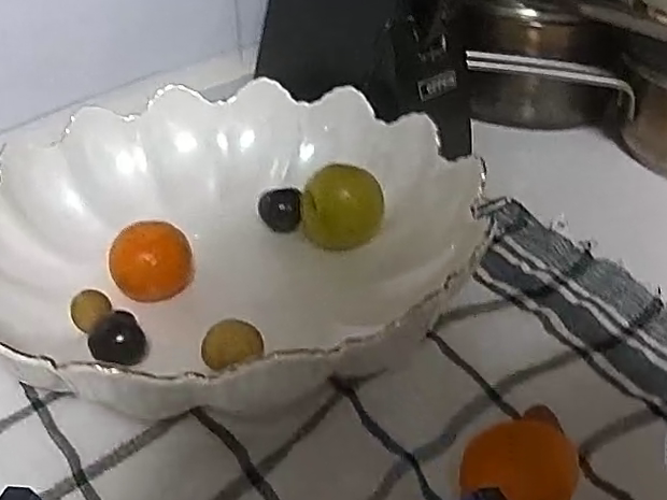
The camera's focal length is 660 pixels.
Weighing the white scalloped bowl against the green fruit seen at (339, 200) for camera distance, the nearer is the green fruit.
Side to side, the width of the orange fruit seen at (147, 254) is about 45 mm.
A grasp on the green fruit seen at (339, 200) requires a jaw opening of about 46 mm.
